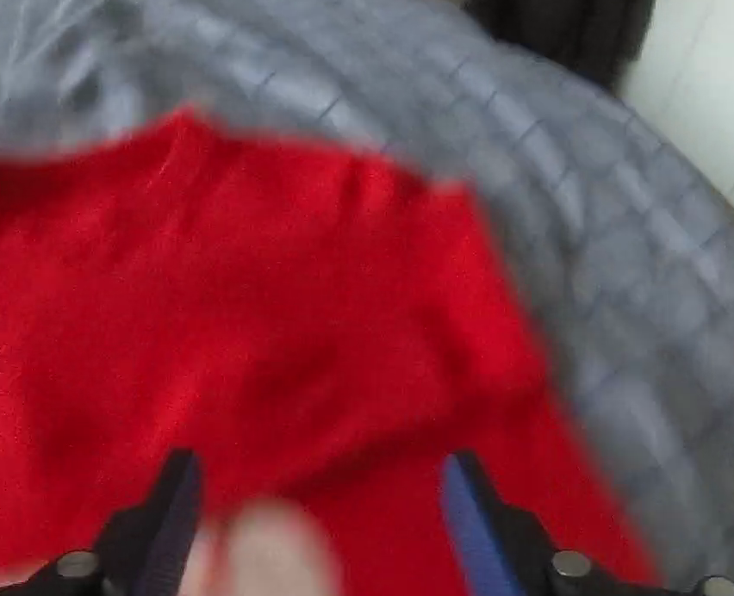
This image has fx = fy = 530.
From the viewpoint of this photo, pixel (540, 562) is 76 millimetres away.
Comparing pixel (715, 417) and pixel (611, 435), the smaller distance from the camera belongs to pixel (611, 435).
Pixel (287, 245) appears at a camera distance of 259 millimetres.
